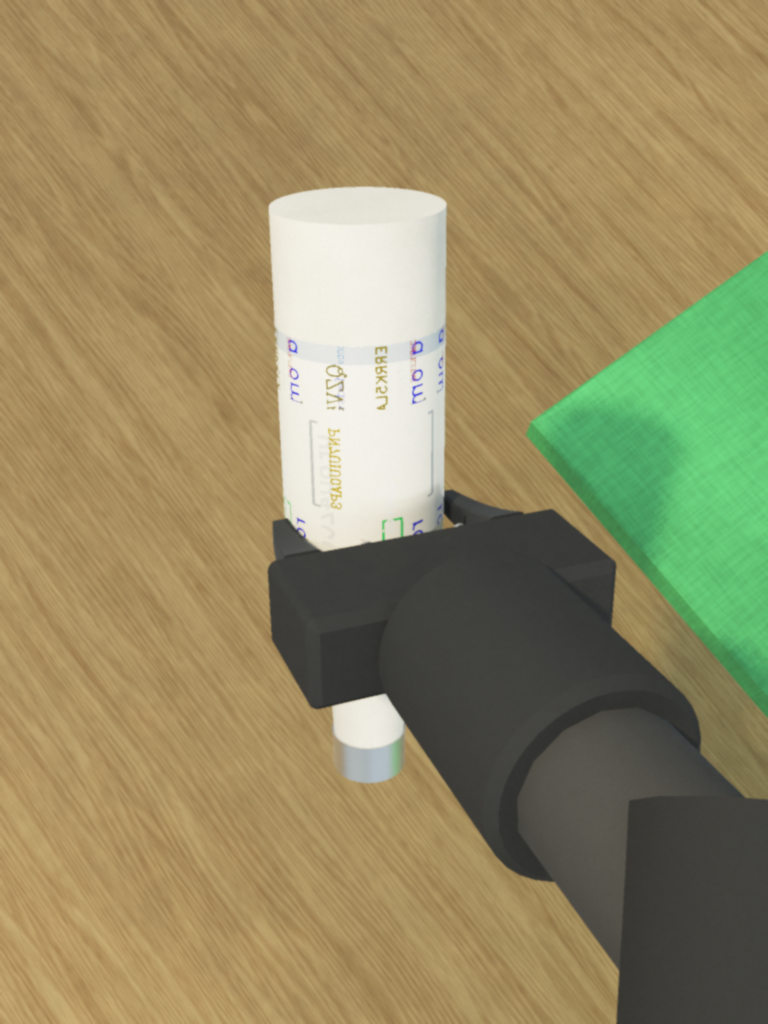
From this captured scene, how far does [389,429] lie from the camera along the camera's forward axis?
1.385 ft

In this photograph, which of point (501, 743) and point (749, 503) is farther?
point (749, 503)

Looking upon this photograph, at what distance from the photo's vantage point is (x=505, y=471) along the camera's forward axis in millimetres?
1825

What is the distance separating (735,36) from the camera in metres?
2.097

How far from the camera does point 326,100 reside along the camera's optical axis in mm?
2017

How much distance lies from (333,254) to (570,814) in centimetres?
19.6

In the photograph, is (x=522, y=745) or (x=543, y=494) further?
(x=543, y=494)

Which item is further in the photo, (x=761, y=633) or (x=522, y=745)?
(x=761, y=633)

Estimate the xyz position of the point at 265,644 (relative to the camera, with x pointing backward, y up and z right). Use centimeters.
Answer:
(-172.5, -18.5, -16.6)

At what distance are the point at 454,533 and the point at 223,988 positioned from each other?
1.332 metres

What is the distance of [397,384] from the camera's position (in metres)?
0.416

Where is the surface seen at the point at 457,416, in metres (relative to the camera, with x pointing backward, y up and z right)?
(-1.849, 0.143, 0.110)

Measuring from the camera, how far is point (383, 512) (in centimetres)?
43.5

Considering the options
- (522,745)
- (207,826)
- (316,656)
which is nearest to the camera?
(522,745)

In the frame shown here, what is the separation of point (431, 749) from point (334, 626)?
0.049m

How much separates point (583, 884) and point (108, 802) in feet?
4.784

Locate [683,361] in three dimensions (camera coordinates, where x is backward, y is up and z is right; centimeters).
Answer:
(-89.6, 10.9, 21.7)

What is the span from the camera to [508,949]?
161.1cm

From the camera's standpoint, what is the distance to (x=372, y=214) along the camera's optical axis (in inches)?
15.88

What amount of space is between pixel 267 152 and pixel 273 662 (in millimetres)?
830

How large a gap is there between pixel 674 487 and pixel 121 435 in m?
1.122

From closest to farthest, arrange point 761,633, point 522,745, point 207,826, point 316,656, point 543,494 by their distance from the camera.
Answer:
point 522,745
point 316,656
point 761,633
point 207,826
point 543,494

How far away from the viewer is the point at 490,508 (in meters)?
0.452
